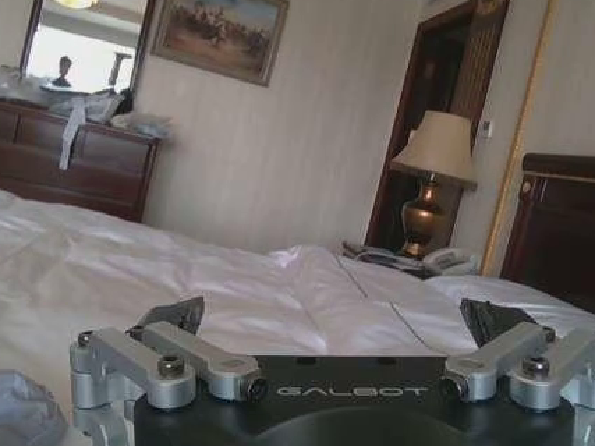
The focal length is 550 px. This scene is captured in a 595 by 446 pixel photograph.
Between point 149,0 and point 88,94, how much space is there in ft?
2.60

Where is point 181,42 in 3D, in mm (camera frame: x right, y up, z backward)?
(-773, 1208, -3574)

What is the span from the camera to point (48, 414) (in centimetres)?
55.7

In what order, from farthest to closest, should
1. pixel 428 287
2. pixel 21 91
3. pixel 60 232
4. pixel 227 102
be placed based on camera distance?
pixel 227 102 > pixel 21 91 > pixel 428 287 > pixel 60 232

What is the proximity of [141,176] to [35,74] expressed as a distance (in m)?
0.96

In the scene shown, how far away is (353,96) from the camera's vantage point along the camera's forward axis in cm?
388.2

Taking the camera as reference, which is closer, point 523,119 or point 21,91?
point 523,119

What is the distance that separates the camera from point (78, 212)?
5.617 ft

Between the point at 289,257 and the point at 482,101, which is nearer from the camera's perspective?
the point at 289,257

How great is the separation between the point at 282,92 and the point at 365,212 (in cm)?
107.0

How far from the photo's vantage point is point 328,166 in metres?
3.93

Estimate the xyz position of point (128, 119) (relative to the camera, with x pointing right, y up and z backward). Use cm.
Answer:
(-99.8, 61.7, -320.4)

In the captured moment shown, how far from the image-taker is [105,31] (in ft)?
11.28

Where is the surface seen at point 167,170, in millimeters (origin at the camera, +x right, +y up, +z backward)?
(-880, 359, -3707)

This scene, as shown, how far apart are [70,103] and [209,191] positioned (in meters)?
1.09

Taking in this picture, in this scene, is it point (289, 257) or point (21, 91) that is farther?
point (21, 91)

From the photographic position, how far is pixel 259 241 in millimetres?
3916

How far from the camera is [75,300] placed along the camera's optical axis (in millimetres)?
952

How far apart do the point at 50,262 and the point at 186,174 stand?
8.654 feet

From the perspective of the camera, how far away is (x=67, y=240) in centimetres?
136.5

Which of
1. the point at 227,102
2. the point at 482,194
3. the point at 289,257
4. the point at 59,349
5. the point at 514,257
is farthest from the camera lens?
the point at 227,102

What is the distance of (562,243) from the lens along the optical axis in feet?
6.52

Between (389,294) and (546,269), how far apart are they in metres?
0.92
